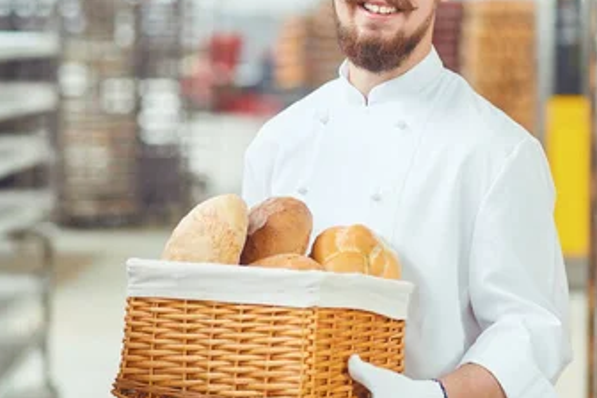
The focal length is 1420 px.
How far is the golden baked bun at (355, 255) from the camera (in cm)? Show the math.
Opposite edges: (309, 254), (400, 265)
True size ≈ 12.3 cm
Size in the image = √((400 − 309)² + (265 − 254)²) = 92 px
Depth = focal length × true size ÷ size in the image = 1420 × 12.3 ÷ 92 = 189.8 cm
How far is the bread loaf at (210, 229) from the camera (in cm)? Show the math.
Opposite edges: (165, 242), (245, 242)
True size ≈ 10.6 cm
Size in the image = 245 − 165 = 80 px
Depth = focal length × true size ÷ size in the image = 1420 × 10.6 ÷ 80 = 188.2 cm
